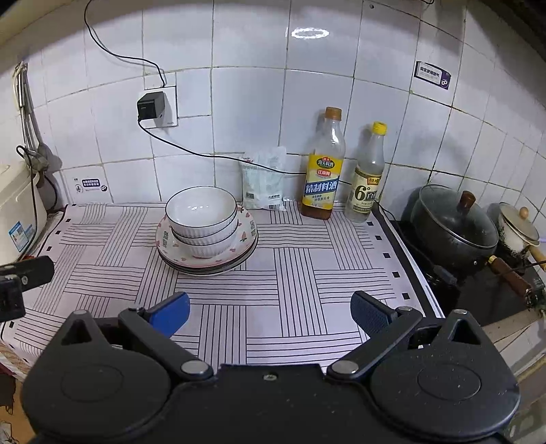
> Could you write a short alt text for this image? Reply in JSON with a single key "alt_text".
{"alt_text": "Robot gripper in front of a tiled kitchen counter with dishes, bottles and pans"}
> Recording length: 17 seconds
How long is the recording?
The recording is 17 seconds long.
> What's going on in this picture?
A black two-jawed gripper faces a kitchen counter with stacked bowls and plates, two bottles against a white tiled wall, and cookware on a stove to the right.
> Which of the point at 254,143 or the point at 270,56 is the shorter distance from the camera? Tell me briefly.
The point at 270,56.
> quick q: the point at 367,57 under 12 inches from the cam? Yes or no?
no
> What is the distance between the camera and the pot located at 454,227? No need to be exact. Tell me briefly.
Looks like 18 inches.
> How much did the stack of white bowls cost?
Can't tell from the photo.
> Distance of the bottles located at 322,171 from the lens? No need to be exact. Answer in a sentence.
It's 20 inches away.
